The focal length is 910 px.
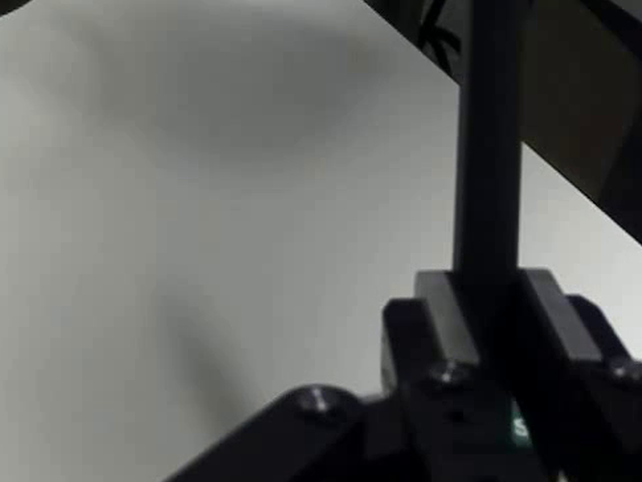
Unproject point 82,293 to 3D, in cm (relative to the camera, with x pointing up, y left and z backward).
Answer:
(-1.6, 7.2, -27.2)

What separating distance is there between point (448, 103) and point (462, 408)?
252 millimetres

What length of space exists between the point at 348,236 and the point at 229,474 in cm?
19.7

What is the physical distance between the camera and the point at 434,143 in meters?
0.336

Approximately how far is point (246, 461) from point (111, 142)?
0.228m

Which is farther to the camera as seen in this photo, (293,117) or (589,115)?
(589,115)

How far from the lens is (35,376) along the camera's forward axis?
9.89 inches

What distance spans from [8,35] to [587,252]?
23.3cm

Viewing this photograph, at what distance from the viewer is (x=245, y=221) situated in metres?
0.299

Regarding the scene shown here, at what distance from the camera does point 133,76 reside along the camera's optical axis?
0.344 metres

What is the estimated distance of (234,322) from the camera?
271 mm

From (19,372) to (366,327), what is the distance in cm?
10.1

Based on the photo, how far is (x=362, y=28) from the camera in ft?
1.250

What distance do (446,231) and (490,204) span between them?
140mm

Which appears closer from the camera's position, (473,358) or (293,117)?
(473,358)

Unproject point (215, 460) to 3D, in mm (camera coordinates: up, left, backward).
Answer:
(-26, 13, -109)

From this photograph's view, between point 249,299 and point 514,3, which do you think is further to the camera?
point 249,299

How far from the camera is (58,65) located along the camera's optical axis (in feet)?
1.127

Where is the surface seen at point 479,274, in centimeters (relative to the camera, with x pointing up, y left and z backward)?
(-0.6, -2.9, -16.6)

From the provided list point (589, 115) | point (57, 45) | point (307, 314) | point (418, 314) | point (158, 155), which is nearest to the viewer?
point (418, 314)

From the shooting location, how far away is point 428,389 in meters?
0.121

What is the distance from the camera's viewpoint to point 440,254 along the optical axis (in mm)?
298

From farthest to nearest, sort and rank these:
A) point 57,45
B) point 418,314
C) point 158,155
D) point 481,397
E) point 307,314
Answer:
point 57,45 → point 158,155 → point 307,314 → point 418,314 → point 481,397
